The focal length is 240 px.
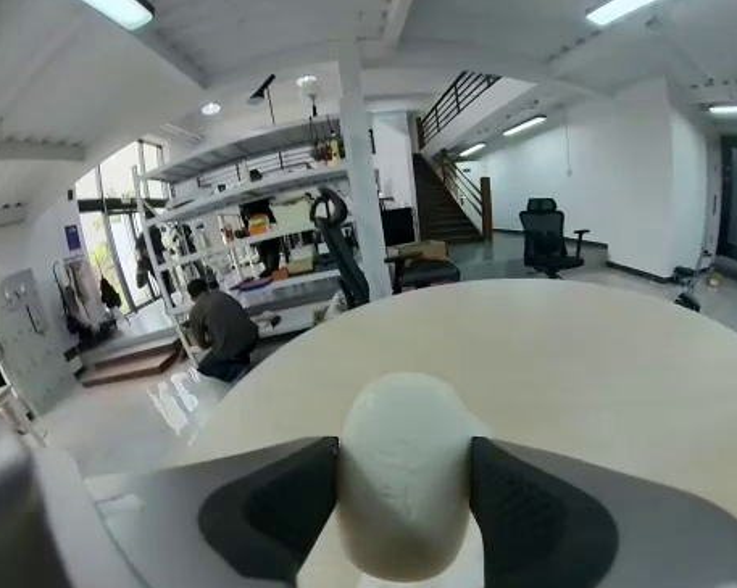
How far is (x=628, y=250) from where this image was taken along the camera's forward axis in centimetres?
251.2

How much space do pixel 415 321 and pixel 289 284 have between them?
5.977 feet

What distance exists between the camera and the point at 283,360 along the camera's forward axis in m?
0.437

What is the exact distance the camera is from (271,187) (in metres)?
2.183

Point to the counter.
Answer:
[647,389]

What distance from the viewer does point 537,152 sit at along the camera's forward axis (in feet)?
13.119

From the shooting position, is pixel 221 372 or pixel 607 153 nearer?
pixel 221 372

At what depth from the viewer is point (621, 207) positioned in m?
2.495

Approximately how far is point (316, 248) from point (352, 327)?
6.262 ft

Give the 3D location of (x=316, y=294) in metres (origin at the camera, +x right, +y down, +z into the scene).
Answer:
(-0.604, -0.005, 2.879)

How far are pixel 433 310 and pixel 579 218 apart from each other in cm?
476.9

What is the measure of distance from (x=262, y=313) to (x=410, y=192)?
3225 millimetres

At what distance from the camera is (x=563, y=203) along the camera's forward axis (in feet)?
12.063

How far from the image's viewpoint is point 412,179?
4248 mm

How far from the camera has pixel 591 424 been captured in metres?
0.160

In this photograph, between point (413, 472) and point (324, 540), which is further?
point (324, 540)

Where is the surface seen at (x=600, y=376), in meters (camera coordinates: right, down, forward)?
(0.288, 0.096, 0.213)

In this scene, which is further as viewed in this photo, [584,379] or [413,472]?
[584,379]
